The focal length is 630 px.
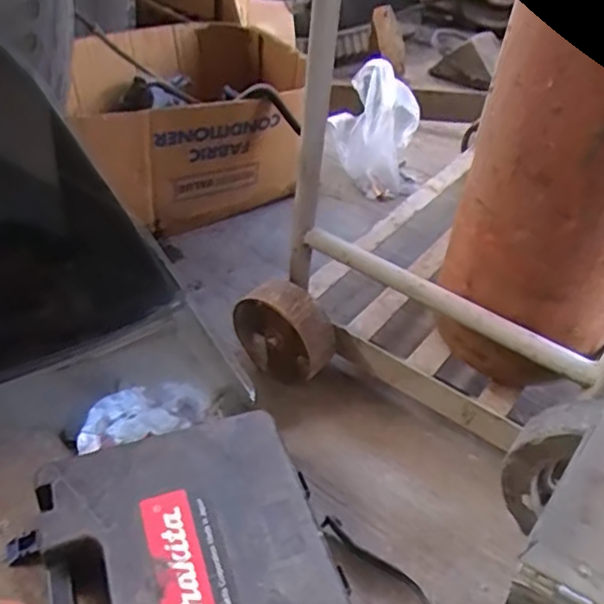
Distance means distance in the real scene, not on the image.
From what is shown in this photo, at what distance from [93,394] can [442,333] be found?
0.437 metres

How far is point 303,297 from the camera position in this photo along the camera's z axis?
0.779 m

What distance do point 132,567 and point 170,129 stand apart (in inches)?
23.13

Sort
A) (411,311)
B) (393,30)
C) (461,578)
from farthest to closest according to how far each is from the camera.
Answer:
(393,30), (411,311), (461,578)

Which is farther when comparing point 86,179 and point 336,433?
point 86,179

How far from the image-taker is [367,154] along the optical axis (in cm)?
112.0

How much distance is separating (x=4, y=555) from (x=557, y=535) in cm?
55.3

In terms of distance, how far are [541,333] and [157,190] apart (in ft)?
1.979

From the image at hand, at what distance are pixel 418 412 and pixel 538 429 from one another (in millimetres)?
227

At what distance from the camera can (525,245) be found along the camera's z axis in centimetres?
63.0

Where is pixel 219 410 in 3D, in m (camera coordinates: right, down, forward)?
(-0.100, 0.132, 0.764)

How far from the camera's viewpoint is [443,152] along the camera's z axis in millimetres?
1293

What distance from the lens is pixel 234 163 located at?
1001mm

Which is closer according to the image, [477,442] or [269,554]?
[269,554]

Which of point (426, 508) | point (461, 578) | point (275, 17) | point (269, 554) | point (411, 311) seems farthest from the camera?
point (275, 17)

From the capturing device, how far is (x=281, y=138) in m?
1.011

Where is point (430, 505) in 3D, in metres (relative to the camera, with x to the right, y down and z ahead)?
(0.154, 0.244, 0.754)

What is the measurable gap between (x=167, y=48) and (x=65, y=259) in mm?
468

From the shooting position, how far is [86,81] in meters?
1.127

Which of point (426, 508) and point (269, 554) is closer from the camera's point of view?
point (269, 554)

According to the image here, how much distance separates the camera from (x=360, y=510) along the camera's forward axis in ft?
2.400

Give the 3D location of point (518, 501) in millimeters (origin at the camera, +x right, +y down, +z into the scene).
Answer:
(231, 214, 671)

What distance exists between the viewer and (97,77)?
1.141 meters
